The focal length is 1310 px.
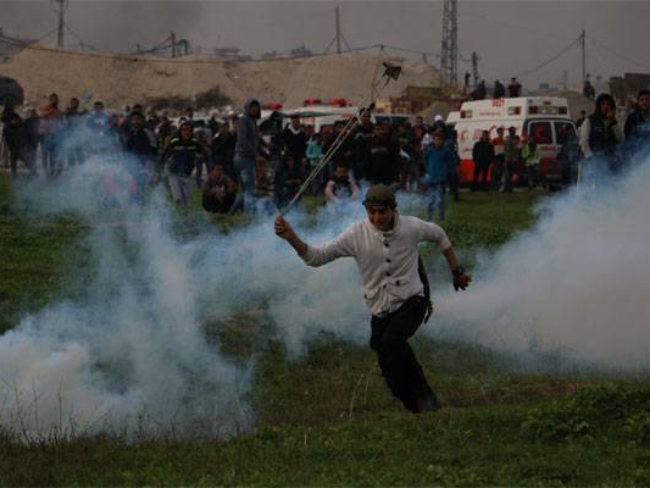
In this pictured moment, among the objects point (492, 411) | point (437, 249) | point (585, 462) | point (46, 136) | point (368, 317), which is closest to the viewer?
point (585, 462)

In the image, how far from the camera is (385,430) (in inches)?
358

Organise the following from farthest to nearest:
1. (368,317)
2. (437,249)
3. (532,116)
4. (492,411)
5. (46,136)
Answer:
1. (532,116)
2. (46,136)
3. (437,249)
4. (368,317)
5. (492,411)

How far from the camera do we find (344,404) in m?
11.1

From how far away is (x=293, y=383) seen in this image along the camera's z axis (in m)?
12.2

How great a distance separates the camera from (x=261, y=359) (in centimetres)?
1311

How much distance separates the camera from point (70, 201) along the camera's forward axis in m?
21.8

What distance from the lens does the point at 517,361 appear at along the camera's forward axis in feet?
42.4

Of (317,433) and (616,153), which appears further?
(616,153)

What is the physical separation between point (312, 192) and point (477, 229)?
642 cm

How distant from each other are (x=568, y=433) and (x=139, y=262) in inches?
278

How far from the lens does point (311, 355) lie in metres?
13.2

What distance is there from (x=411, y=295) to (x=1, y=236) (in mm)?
10745

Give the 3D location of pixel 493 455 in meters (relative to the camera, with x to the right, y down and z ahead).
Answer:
(1.07, 1.34, 8.32)

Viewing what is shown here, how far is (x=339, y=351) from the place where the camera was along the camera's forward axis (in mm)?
13312

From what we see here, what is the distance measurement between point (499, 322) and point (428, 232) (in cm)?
397

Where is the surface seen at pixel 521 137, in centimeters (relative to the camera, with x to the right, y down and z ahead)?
(505, -274, 3370)

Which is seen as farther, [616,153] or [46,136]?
[46,136]

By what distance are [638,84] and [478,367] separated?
34.0 metres

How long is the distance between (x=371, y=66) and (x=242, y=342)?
60.9 m

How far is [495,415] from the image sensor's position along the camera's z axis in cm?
927

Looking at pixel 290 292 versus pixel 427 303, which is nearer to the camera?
pixel 427 303

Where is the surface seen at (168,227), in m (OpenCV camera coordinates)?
(-1.77, -0.19, 14.88)
